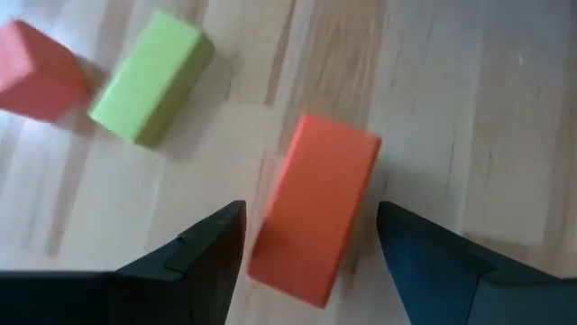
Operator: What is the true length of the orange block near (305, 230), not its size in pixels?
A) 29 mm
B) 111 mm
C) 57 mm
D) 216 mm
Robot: C)
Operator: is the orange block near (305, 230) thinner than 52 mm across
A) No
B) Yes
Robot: B)
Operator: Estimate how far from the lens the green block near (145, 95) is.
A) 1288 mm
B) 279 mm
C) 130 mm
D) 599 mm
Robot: C)
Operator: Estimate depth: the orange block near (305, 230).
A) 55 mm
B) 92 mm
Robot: B)
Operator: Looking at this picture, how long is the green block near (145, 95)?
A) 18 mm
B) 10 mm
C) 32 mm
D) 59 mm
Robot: D)
